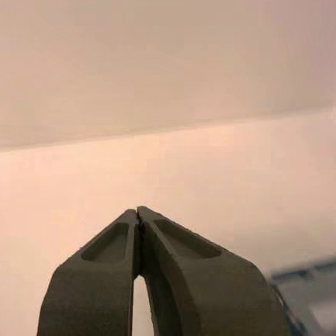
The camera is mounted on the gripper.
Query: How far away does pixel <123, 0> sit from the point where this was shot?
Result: Looks like 0.475 m.
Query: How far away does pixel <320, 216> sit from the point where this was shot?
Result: Looks like 0.597 m.
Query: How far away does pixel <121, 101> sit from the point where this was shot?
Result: Looks like 0.595 m.
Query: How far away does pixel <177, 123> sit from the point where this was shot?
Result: Looks like 0.678 m.
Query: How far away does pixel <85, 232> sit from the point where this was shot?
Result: Looks like 0.503 m.
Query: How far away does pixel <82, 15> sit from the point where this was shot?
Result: Looks like 0.469 m.
